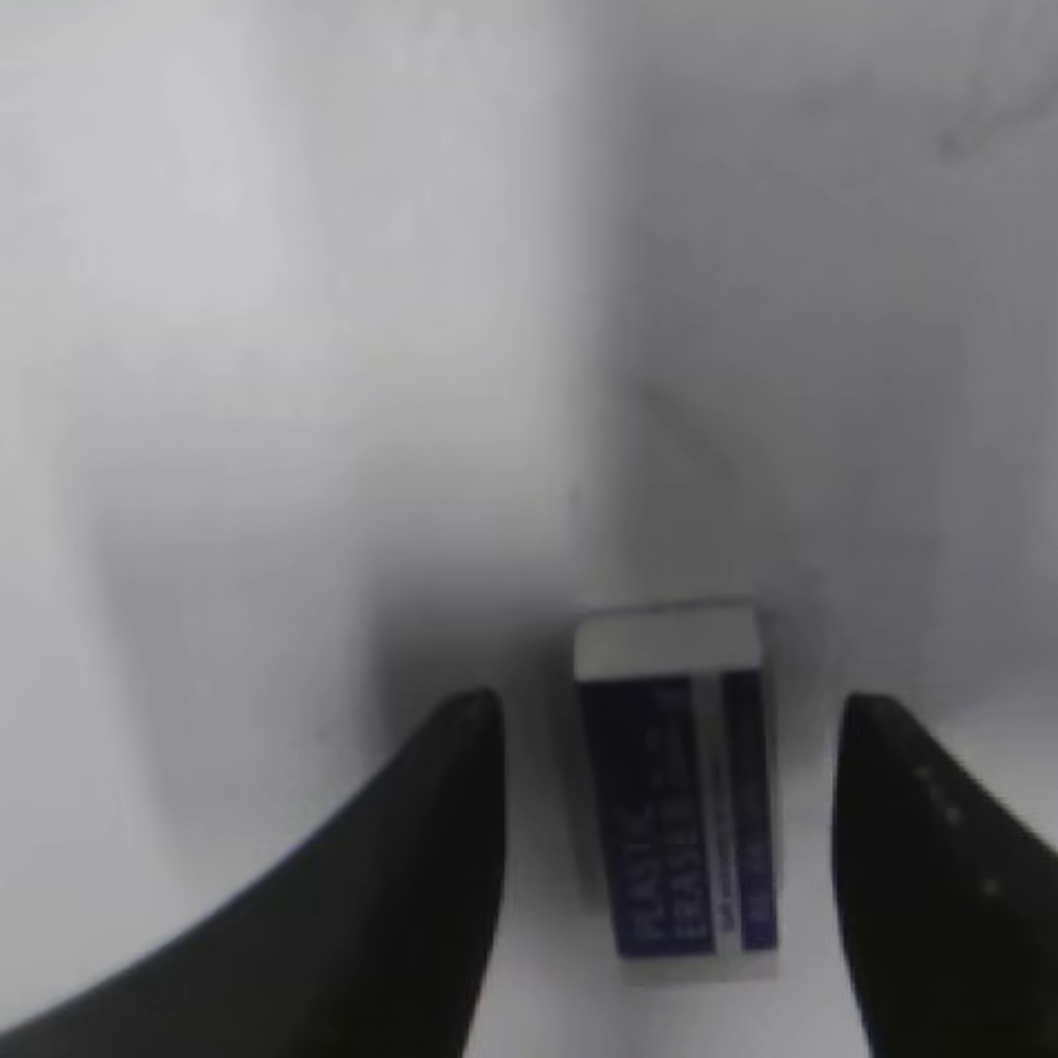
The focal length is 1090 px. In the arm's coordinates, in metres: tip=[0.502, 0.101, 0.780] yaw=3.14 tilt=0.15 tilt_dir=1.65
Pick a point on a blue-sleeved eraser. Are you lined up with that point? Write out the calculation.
Blue-sleeved eraser: at (681, 789)
Going straight down, the gripper lands at: (665, 770)
Gap right in the picture ≈ 0.001 m
Gap up in the picture ≈ 0.000 m
Picture right, in the arm's axes = (cos(yaw), sin(yaw)) = (cos(3.14), sin(3.14)) = (-1.000, 0.002)
Picture up, in the arm's axes = (-sin(yaw), cos(yaw)) = (-0.002, -1.000)
Move = gap right × picture right + gap up × picture up = 0.001 × (-1.000, 0.002) + 0.000 × (-0.002, -1.000) = (-0.001, 0.000) m
New position = tip + move = (0.502, 0.101) + (-0.001, 0.000) = (0.501, 0.101) m
Distance to move = √((-0.001)² + 0.000²) = 0.001 m
Lined up (within 0.02 m)? 0.001 < 0.02, so yes
